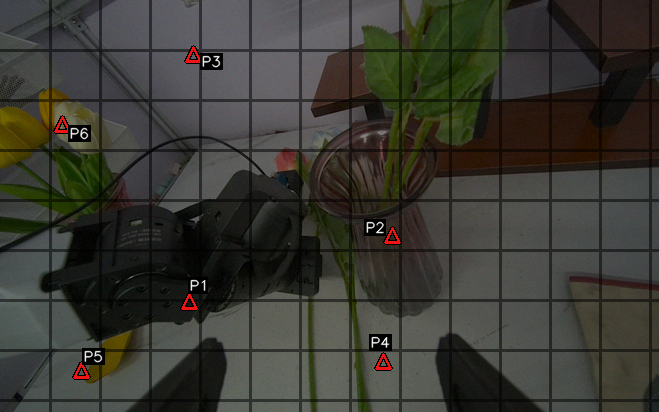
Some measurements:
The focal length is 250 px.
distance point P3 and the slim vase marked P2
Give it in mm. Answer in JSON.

{"answer_mm": 624}

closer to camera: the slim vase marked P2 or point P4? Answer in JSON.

{"answer": "slim vase marked P2"}

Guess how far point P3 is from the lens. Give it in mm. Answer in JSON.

{"answer_mm": 576}

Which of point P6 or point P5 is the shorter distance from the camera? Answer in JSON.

{"answer": "point P6"}

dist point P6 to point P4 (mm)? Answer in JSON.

{"answer_mm": 437}

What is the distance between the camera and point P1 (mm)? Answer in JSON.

{"answer_mm": 185}

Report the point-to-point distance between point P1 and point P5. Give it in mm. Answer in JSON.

{"answer_mm": 485}

